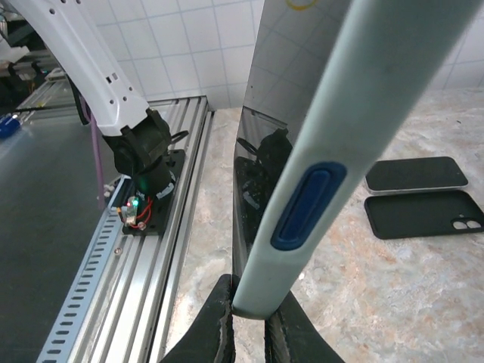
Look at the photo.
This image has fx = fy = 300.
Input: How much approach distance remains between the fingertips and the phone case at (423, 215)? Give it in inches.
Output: Roughly 11.4 in.
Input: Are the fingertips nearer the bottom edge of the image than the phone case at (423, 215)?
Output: Yes.
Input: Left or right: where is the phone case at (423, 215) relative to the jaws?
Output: Right for the phone case at (423, 215).
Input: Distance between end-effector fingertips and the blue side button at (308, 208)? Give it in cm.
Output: Around 6.0 cm, I'd say.
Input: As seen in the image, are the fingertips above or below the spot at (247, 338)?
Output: The fingertips appear above the spot at (247, 338) in the image.
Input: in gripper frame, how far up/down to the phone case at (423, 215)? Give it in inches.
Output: Go 6.0 in down.
